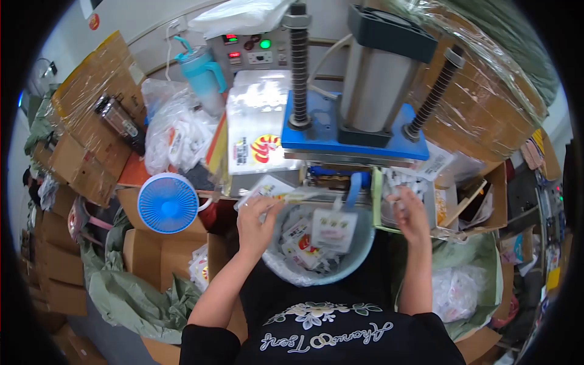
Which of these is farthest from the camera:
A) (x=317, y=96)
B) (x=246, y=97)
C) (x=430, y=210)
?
(x=246, y=97)

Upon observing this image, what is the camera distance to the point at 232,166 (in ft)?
1.516

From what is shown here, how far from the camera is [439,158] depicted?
1.128ft

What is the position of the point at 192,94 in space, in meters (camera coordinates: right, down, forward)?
(-0.388, -0.342, 0.567)

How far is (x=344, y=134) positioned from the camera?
0.762 ft

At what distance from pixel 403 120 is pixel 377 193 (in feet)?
0.668

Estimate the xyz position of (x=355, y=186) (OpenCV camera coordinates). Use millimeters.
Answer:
(140, 3, 419)

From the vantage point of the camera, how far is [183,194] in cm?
40.4

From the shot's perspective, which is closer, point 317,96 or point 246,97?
point 317,96

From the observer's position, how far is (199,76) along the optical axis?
0.458 meters

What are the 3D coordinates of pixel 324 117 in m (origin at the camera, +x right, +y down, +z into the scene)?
(0.045, -0.103, 0.268)

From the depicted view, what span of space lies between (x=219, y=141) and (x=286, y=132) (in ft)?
0.913

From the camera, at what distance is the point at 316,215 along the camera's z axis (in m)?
0.474

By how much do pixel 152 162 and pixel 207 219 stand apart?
14.35 inches

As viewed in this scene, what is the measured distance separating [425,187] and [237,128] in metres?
0.542

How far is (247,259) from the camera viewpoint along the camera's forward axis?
0.313 m

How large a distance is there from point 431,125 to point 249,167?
44.5cm

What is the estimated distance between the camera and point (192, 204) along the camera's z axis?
0.430 m

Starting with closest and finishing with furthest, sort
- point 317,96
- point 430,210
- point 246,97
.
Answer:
point 317,96, point 430,210, point 246,97

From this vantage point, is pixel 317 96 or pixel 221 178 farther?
pixel 221 178

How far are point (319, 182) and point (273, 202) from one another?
0.471 feet

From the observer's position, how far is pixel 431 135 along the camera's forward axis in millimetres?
315

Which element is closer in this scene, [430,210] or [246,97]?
[430,210]
